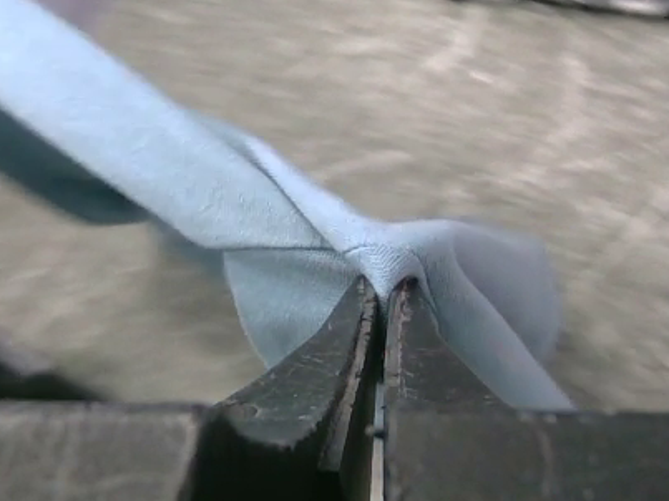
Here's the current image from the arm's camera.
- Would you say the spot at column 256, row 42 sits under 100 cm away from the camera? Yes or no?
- yes
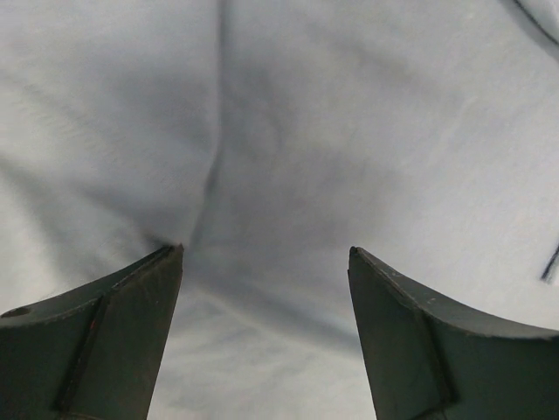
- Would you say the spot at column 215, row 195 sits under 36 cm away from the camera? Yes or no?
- yes
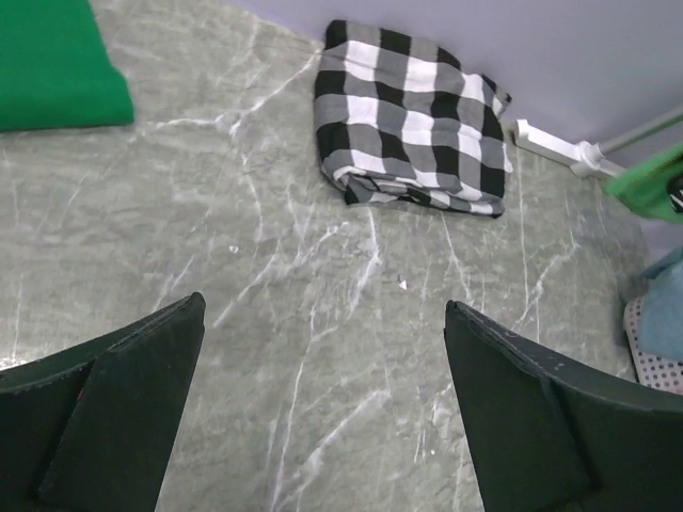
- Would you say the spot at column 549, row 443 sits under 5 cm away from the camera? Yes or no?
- no
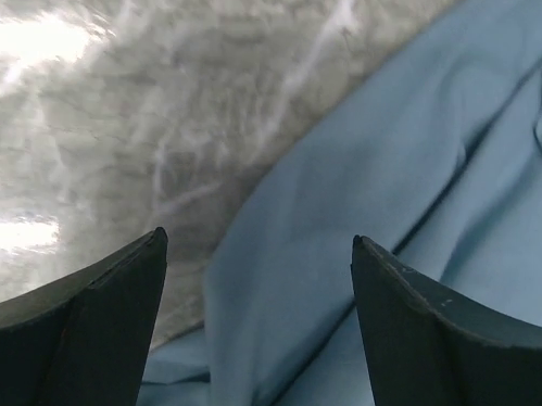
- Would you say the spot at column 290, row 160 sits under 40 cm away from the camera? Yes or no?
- yes
